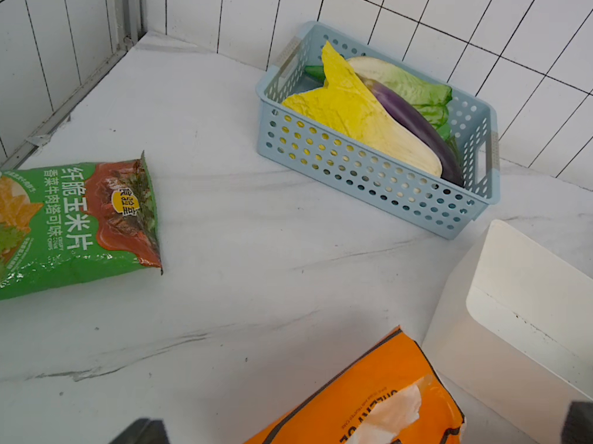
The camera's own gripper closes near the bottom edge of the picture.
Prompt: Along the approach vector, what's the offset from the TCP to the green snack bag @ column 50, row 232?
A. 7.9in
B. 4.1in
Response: A. 7.9in

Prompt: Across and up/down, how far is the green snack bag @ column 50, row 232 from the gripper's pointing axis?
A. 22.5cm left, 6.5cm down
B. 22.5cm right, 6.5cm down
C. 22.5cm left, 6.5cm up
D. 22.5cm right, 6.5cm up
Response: A. 22.5cm left, 6.5cm down

